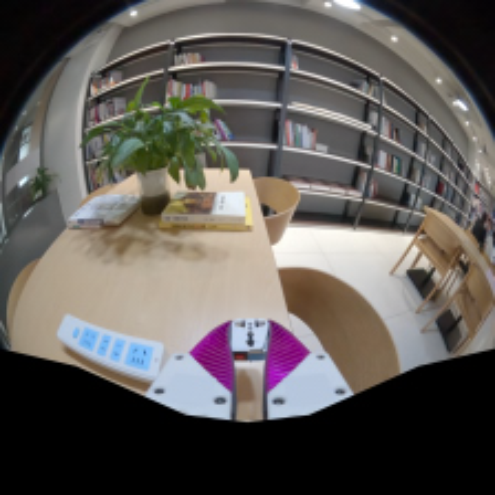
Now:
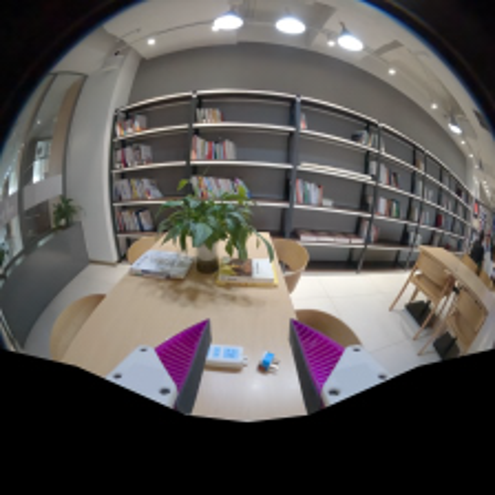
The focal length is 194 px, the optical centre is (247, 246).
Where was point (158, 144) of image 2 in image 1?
[132, 95]
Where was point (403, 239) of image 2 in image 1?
[403, 200]
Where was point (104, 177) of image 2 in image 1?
[78, 138]
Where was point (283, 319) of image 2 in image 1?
[256, 280]
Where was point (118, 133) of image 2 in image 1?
[92, 93]
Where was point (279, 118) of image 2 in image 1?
[267, 59]
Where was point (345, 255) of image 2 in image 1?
[341, 208]
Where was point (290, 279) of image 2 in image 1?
[273, 223]
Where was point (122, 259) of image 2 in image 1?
hidden
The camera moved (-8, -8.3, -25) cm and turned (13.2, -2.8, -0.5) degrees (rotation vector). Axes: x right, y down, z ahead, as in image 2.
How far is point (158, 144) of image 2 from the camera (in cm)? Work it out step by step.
Match in image 1: (132, 95)
Lens distortion: too large to triangulate
Depth ≈ 194.6 cm
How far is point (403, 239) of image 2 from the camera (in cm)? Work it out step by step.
Match in image 1: (403, 200)
Lens distortion: too large to triangulate
Depth ≈ 240.4 cm
